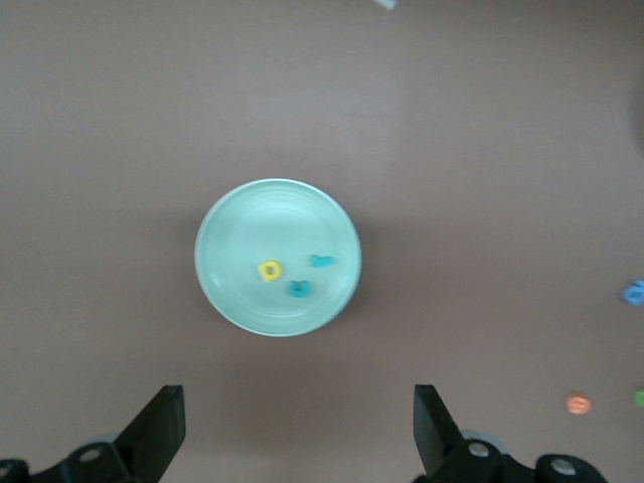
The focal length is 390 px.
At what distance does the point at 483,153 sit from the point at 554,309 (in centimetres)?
23.9

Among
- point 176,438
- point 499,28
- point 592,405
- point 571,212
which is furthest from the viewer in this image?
point 592,405

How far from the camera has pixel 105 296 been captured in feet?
1.647

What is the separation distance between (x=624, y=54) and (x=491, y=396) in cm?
47.1

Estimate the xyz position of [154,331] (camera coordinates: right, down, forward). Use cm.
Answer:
(-22.7, 11.4, 51.5)

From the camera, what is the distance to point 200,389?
536 mm

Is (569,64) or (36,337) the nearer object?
(569,64)

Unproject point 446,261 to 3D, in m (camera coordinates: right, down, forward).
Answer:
(0.158, 0.020, 0.510)

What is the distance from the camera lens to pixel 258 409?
0.546m

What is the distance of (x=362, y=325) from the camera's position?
52.5 cm

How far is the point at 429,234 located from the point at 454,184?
7.0 cm

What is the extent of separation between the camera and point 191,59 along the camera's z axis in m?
0.446

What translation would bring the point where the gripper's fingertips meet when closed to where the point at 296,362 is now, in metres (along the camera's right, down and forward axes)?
(-0.029, 0.097, 0.369)

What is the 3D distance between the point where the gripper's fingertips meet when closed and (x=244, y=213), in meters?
0.343

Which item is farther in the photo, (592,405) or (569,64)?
(592,405)

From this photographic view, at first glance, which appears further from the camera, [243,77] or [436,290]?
[436,290]

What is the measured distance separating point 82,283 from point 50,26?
30.0 centimetres

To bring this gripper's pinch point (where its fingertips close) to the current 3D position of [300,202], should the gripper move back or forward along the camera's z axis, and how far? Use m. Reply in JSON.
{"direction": "forward", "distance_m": 0.315}

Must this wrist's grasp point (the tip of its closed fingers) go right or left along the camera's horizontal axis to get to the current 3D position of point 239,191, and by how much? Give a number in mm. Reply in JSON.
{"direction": "left", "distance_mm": 89}

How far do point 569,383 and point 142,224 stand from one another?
2.053 ft

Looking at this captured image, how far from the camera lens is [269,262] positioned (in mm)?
491

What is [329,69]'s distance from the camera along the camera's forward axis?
45.5 centimetres

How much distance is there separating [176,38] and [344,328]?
16.04 inches

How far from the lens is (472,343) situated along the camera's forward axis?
0.537m

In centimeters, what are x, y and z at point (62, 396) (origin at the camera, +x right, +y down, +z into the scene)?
(-36.0, 20.7, 53.0)

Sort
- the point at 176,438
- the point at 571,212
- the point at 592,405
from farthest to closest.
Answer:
the point at 592,405 → the point at 571,212 → the point at 176,438

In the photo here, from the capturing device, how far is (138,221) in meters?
0.484
